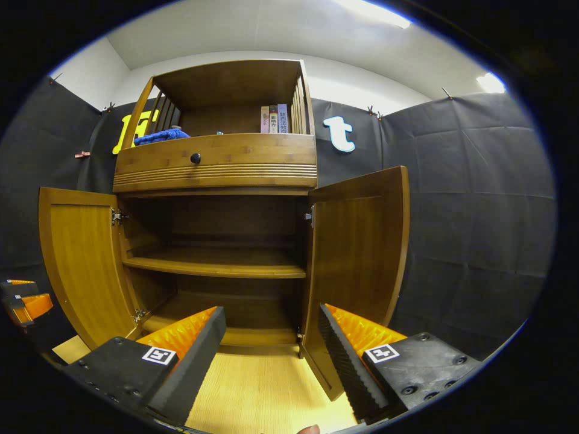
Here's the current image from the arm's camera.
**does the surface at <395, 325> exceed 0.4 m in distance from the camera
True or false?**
True.

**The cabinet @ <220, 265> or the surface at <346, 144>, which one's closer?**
The cabinet @ <220, 265>.

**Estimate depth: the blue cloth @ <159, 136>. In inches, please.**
About 16 in.

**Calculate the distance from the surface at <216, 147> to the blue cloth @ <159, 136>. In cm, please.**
About 20 cm.

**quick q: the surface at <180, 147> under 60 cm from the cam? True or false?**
True.

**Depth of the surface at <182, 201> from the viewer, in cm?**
About 73 cm.

